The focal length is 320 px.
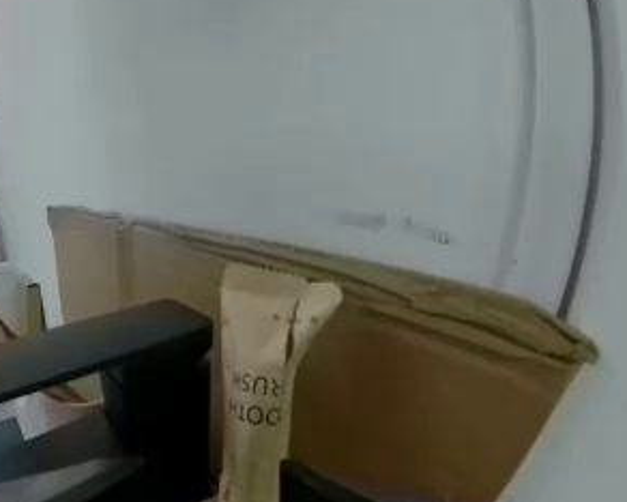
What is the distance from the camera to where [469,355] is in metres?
0.123

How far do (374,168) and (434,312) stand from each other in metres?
0.084

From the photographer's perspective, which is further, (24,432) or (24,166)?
(24,166)

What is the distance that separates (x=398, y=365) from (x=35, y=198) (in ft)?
2.708

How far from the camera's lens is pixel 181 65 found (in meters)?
0.249

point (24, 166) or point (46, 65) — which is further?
point (24, 166)

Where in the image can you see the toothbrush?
(258, 408)

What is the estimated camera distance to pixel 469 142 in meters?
0.154

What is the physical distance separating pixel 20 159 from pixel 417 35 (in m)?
1.001

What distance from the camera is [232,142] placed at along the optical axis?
0.229 meters

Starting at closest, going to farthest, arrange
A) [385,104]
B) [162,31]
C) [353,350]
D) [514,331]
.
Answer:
1. [514,331]
2. [353,350]
3. [385,104]
4. [162,31]

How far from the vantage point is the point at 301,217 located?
20.5cm

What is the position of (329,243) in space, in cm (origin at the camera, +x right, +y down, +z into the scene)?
(0.9, -0.4, 19.6)

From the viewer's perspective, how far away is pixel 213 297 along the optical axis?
7.94 inches

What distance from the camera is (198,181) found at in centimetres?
25.1

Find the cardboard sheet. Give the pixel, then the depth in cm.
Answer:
(447, 382), 12.8 cm

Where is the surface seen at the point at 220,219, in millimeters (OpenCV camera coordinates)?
(-69, -25, 241)

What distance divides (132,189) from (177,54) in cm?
14.4

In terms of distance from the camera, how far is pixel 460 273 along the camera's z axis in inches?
6.31
